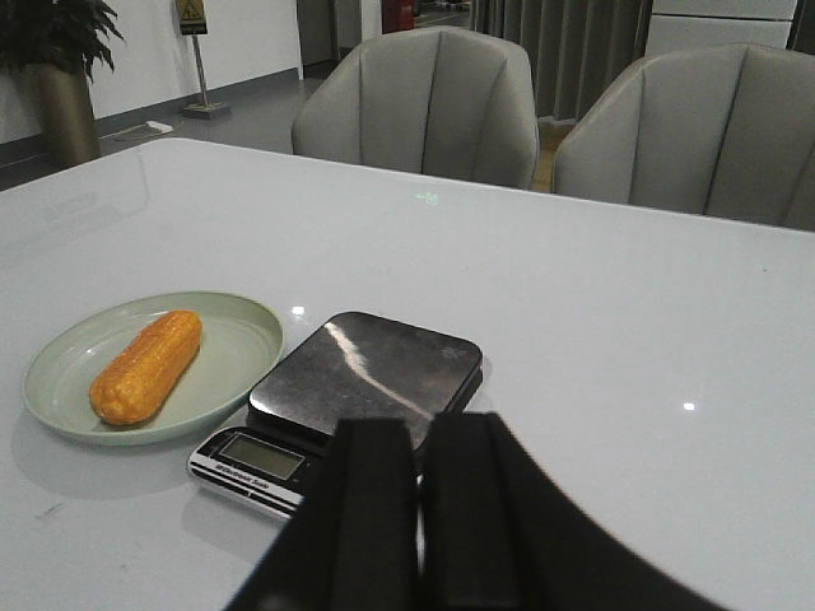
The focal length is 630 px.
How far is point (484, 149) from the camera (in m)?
1.177
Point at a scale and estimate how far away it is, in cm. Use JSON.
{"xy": [366, 365], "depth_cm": 47.6}
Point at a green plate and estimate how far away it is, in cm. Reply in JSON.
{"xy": [242, 337], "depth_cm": 56.4}
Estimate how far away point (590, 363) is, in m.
0.544
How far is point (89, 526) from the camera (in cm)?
40.0
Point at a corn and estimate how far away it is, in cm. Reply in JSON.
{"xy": [134, 385], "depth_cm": 45.5}
